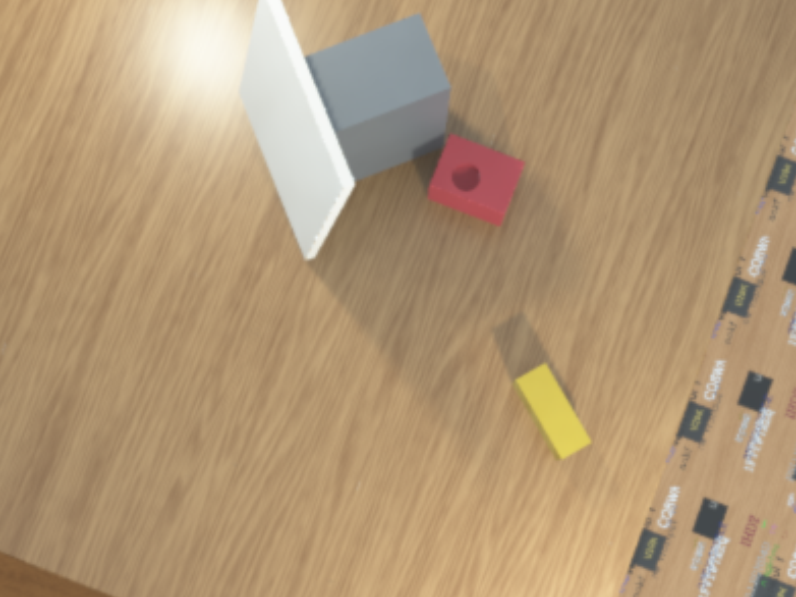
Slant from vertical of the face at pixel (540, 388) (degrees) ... 90°
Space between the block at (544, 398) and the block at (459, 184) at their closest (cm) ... 13.5 cm
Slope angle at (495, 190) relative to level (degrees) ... 0°
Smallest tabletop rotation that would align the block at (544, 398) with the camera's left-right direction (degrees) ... 61°
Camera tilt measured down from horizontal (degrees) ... 79°
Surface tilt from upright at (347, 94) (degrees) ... 90°
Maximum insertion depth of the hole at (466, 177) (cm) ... 0.9 cm
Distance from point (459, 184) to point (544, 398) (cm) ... 20.4 cm
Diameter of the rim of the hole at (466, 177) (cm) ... 2.5 cm
